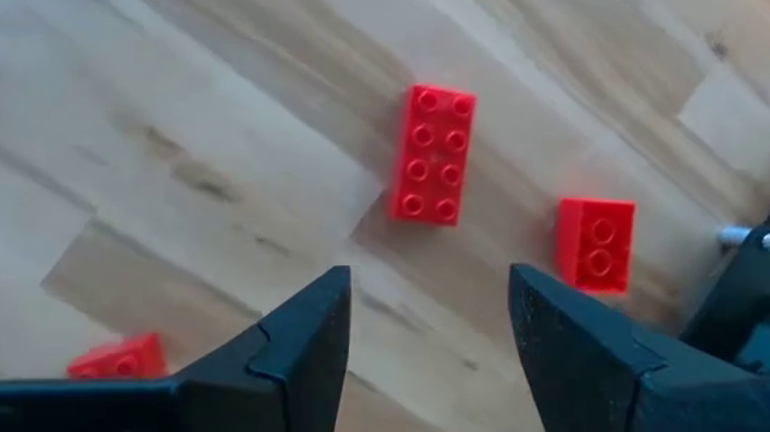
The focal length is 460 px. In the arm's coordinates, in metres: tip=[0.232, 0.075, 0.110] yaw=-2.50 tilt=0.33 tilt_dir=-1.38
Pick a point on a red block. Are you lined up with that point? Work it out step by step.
Red block: at (434, 141)
Going straight down, the gripper lands at: (375, 224)
Offset right in the image ≈ 0.026 m
Offset up in the image ≈ 0.041 m
Image right, in the arm's axes = (cos(yaw), sin(yaw)) = (cos(-2.50), sin(-2.50)) = (-0.801, -0.598)
Image up, in the arm's axes = (-sin(yaw), cos(yaw)) = (0.598, -0.801)
Move = offset right * image right + offset up * image up = 0.026 * (-0.801, -0.598) + 0.041 * (0.598, -0.801) = (0.004, -0.048) m
New position = tip + move = (0.232, 0.075) + (0.004, -0.048) = (0.236, 0.027) m
Distance to move = sqrt(0.004^2 + (-0.048)^2) = 0.048 m
Lined up (within 0.02 m)? 0.048 >= 0.02, so no
